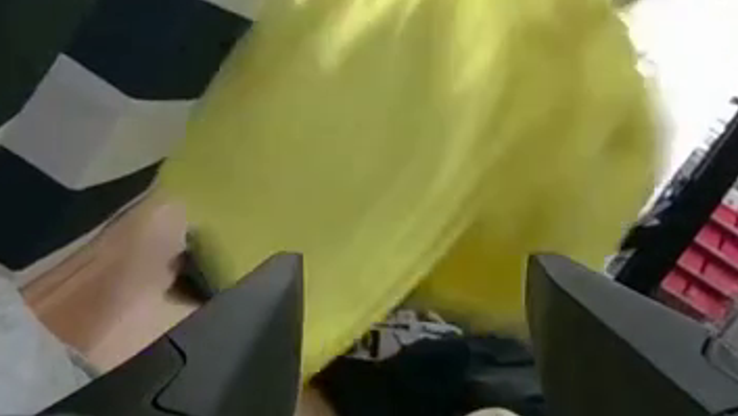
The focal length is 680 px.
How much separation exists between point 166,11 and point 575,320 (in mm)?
298

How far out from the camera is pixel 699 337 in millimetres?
74

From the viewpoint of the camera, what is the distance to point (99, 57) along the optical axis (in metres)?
0.340

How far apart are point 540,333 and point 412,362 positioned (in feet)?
1.422

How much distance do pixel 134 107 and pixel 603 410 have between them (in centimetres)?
32.0

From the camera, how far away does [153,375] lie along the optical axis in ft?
0.219

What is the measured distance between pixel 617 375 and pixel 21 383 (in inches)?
10.58

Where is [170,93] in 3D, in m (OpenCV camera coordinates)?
(-0.112, -0.065, 0.376)

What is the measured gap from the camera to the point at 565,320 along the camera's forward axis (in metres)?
0.090

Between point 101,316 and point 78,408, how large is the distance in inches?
16.08

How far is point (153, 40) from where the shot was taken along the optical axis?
0.337 metres

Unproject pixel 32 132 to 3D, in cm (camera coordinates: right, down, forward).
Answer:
(-18.0, -4.0, 35.6)

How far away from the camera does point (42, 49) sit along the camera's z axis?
20.9 centimetres

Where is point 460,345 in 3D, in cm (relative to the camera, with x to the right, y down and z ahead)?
(7.2, 10.8, 54.4)

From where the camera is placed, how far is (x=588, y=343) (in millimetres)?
84

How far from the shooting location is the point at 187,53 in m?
0.356

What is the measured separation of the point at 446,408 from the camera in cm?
51.6

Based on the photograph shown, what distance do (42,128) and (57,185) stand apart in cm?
3.2
